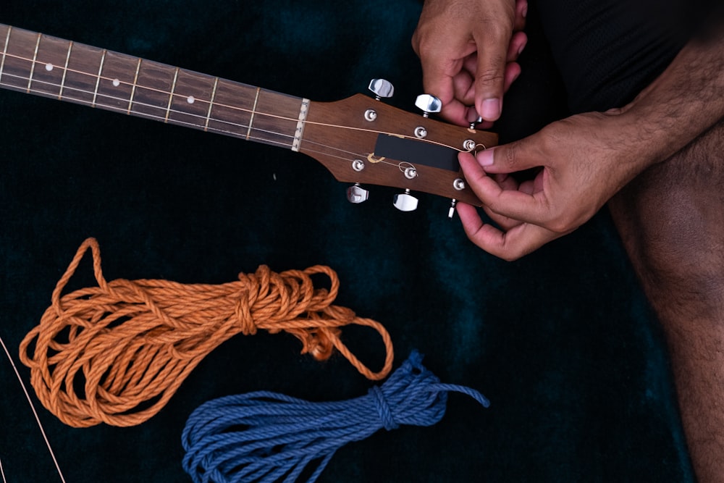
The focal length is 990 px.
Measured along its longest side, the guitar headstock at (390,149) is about 6 inches.
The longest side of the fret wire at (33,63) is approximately 2 inches.
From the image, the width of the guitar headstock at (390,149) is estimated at 3 inches.
